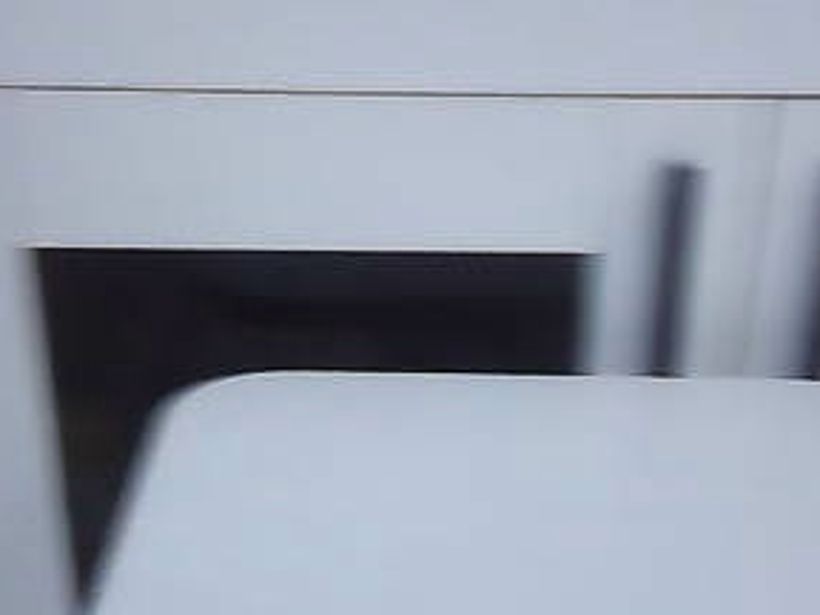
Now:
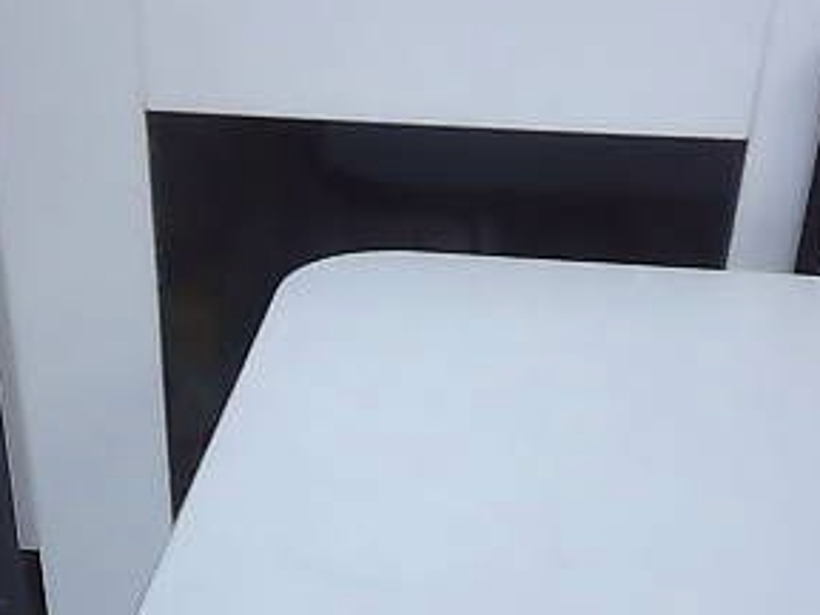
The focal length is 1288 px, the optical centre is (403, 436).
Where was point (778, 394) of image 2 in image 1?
[627, 503]
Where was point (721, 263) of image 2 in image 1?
[583, 365]
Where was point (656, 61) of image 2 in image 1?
[508, 185]
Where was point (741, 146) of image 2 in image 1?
[591, 259]
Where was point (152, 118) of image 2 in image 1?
[33, 254]
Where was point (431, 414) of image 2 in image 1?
[303, 543]
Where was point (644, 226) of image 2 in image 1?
[509, 334]
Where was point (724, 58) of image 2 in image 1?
[571, 180]
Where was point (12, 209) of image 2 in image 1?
out of view
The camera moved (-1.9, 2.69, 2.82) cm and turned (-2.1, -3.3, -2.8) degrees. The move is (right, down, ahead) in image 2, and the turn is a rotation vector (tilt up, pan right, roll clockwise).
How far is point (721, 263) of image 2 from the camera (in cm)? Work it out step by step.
Match in image 1: (583, 365)
Lens distortion: small
Without the rotation = (583, 365) rotated by (2.1, 3.3, 2.8) degrees = (664, 327)
Parallax in y = 327 − 263 = 64 px
Pixels from centre = 327 − 436 = -109 px
Depth = (focal length × move down − pixels from centre × move ahead) / parallax = (1288 × 2.69 − (-109) × 2.82) / 64 = (3464.72 − (-307.38)) / 64 = 3772.1 / 64 = 58.9 cm
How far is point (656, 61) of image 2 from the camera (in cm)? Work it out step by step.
Match in image 1: (508, 185)
Lens distortion: small
Without the rotation = (508, 185) rotated by (2.1, 3.3, 2.8) degrees = (598, 141)
Parallax in y = 141 − 61 = 80 px
Pixels from centre = 141 − 436 = -295 px
Depth = (focal length × move down − pixels from centre × move ahead) / parallax = (1288 × 2.69 − (-295) × 2.82) / 80 = (3464.72 − (-831.9)) / 80 = 4296.62 / 80 = 53.7 cm
